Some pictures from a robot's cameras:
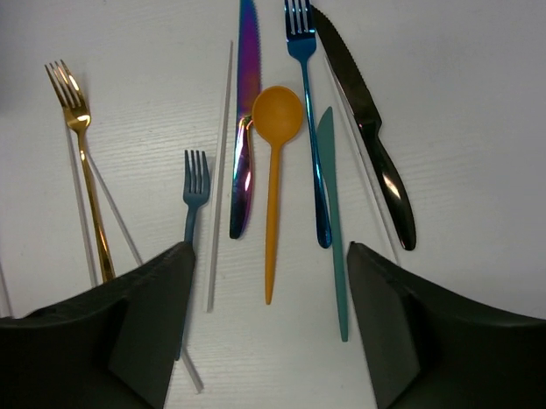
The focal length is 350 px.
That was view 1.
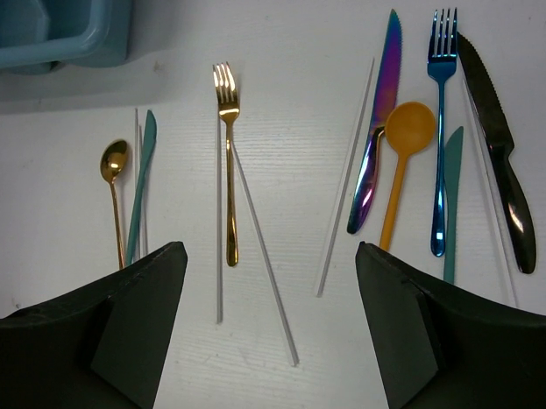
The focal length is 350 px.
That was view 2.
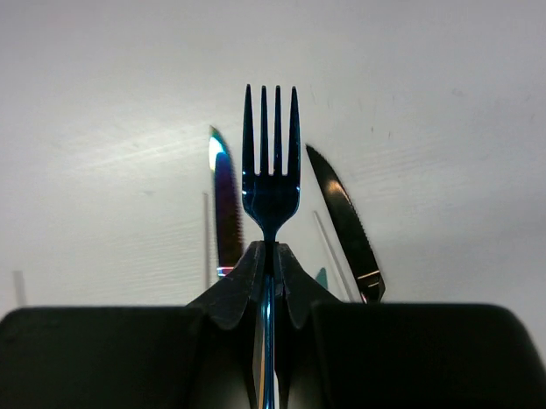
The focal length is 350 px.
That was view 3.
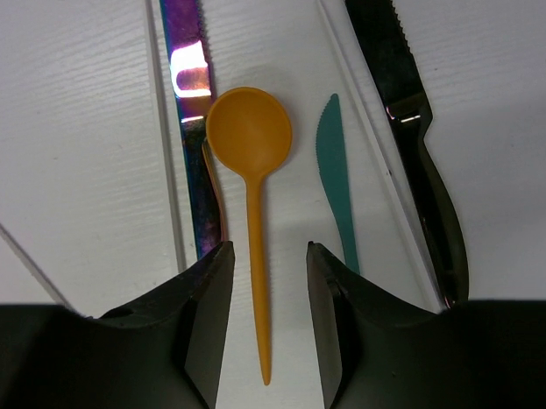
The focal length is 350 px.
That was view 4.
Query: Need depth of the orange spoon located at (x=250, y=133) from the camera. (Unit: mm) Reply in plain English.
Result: Roughly 164 mm.
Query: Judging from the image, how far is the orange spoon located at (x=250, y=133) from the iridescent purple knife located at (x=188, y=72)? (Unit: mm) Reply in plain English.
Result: Approximately 43 mm.
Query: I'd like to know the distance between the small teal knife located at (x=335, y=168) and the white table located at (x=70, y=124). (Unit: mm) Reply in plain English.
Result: It comes to 143 mm.
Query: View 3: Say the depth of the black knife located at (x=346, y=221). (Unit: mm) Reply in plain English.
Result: 241 mm or so.
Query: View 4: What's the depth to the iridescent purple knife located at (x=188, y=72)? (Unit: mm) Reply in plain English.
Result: I'd say 166 mm.
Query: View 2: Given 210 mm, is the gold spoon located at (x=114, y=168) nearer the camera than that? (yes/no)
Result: No.
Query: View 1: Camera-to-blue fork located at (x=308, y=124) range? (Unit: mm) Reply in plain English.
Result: That's 280 mm.
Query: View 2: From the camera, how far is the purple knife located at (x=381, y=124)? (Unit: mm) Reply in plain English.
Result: Its depth is about 317 mm.
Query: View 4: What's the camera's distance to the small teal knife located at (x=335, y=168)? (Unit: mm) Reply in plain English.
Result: It's roughly 172 mm from the lens.
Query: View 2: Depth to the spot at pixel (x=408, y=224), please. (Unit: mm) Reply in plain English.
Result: 305 mm or so.
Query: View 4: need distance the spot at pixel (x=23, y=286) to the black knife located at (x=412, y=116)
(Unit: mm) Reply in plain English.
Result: Roughly 251 mm in a straight line.
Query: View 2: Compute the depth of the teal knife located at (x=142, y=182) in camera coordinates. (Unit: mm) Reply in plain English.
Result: That's 392 mm.
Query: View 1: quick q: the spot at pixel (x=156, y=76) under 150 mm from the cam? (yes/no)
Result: No.
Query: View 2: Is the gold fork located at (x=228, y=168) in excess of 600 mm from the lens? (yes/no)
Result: No.
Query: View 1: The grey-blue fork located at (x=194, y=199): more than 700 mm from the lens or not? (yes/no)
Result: No.
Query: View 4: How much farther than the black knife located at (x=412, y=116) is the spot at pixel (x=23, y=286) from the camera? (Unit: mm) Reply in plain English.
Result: 59 mm.
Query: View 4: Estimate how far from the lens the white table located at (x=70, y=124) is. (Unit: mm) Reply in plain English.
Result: I'd estimate 183 mm.
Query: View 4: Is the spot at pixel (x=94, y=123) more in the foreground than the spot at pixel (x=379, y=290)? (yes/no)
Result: No.
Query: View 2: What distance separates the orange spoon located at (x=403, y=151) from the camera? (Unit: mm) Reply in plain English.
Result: Maybe 306 mm.
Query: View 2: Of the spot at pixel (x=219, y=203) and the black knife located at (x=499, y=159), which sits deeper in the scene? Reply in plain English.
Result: The spot at pixel (x=219, y=203) is further away.
